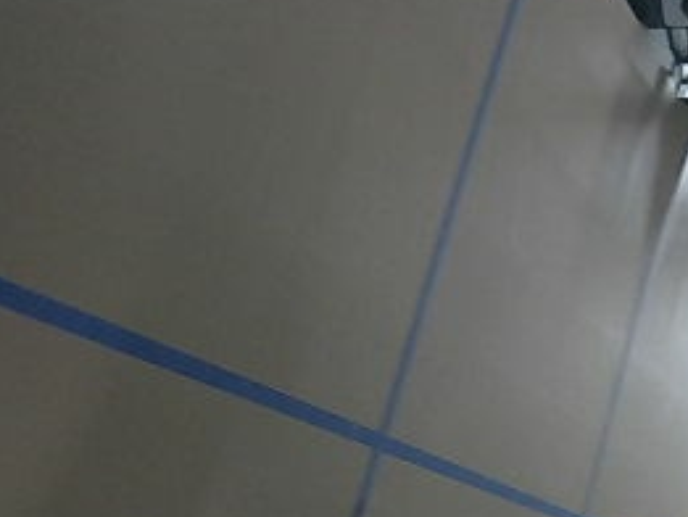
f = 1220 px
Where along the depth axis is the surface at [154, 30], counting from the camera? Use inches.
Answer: Looks like 19.6 inches.
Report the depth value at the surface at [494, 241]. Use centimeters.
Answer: Around 76.0 centimeters.
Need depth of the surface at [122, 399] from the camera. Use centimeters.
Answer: About 50.8 centimeters.
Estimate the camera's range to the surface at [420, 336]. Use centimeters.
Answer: 70.6 centimeters, roughly.
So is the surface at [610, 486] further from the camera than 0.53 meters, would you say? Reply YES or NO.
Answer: YES
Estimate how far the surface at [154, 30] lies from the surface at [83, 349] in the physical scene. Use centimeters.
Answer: About 12.9 centimeters.
